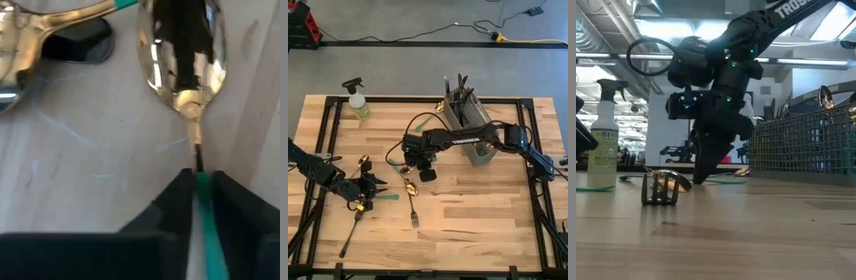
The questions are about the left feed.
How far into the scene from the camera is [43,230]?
4.38 inches

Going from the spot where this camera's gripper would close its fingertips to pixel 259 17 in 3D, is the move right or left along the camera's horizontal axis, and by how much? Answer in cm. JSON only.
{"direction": "right", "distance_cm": 1.8}

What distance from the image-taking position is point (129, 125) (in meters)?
0.10

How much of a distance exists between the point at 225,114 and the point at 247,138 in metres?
0.01

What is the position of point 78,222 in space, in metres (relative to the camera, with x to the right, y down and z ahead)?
(-0.024, 0.034, 0.108)

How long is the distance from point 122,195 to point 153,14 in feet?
0.23

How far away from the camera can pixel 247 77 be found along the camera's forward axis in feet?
0.29

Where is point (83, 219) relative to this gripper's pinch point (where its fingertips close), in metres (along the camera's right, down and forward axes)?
(-0.050, 0.015, 0.001)

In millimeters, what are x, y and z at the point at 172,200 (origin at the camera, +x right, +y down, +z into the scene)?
(10, 18, 75)

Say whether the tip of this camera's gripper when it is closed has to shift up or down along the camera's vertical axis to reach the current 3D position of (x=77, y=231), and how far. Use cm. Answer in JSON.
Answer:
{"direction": "down", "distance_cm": 2.0}

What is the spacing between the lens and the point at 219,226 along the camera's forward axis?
3.43 inches

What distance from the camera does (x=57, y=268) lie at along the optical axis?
37mm

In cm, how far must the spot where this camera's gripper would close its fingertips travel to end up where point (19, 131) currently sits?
7.9

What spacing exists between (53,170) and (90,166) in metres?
0.02

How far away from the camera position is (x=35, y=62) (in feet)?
0.33

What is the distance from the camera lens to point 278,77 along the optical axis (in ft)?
0.29

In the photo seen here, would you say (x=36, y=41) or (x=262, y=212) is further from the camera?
(x=36, y=41)

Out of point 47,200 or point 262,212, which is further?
point 47,200

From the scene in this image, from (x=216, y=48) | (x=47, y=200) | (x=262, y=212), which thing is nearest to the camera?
(x=262, y=212)

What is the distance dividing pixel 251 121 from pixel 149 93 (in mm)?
40

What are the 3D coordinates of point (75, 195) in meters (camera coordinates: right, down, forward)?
(-0.025, 0.022, 0.107)

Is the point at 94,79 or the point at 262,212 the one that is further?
the point at 94,79

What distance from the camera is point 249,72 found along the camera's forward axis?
90 mm

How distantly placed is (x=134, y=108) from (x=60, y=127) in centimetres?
3.0

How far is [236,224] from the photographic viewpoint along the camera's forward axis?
0.230 feet

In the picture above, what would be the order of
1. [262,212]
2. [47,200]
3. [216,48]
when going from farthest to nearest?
[47,200] > [216,48] > [262,212]

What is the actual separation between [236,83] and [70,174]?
7.4 centimetres
